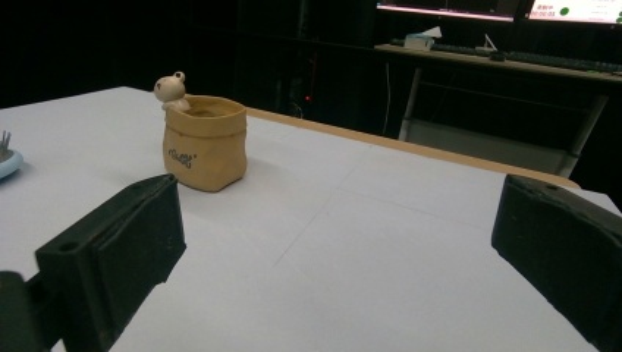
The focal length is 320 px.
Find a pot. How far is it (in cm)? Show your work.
Pixel: (204, 144)
Opposite edges: (163, 143), (244, 143)
Span in pixels = 244 - 163 = 81 px
Real span ~ 7.8 cm
Depth = focal length * real span / span in pixels = 320 * 7.8 / 81 = 30.8 cm
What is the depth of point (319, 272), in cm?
23.3
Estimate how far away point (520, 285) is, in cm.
23.9
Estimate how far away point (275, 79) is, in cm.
165.1
